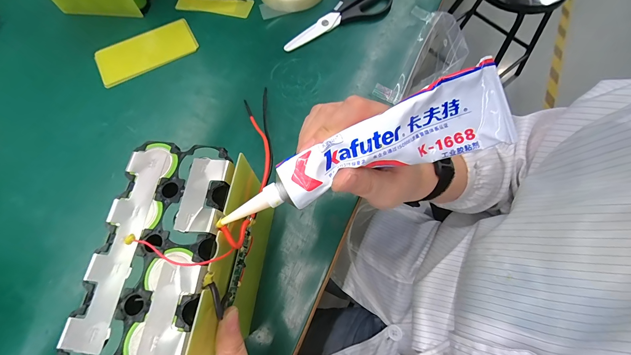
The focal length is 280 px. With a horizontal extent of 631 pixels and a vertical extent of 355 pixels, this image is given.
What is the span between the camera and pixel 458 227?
0.34 metres

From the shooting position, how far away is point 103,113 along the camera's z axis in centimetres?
37.2

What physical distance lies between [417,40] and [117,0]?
453 mm

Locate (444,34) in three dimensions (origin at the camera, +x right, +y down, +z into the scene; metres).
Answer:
(0.223, -0.247, 0.478)

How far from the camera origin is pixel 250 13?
0.43 metres

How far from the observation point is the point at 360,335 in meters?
0.43

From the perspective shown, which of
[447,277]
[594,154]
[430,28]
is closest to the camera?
[594,154]

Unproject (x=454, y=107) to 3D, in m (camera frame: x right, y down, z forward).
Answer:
(0.080, -0.040, 0.159)

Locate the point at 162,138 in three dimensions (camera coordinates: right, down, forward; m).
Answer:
(-0.197, -0.050, 0.356)

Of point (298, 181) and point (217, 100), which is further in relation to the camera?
point (217, 100)

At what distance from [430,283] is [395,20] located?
14.86 inches

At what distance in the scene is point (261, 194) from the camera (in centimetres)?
17.1

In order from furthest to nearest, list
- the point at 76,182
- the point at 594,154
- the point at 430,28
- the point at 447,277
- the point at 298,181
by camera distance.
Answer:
the point at 430,28
the point at 76,182
the point at 447,277
the point at 594,154
the point at 298,181

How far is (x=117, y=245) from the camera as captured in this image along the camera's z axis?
0.557ft

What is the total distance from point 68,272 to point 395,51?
1.630 ft

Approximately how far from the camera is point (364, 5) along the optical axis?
42.4 centimetres

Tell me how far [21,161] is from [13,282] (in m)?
0.15

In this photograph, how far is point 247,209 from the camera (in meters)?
0.17

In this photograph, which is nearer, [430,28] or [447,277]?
[447,277]

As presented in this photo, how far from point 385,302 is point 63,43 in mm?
626

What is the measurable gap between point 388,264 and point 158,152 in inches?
13.05

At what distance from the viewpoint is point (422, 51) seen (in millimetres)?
415

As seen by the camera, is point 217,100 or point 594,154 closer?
point 594,154
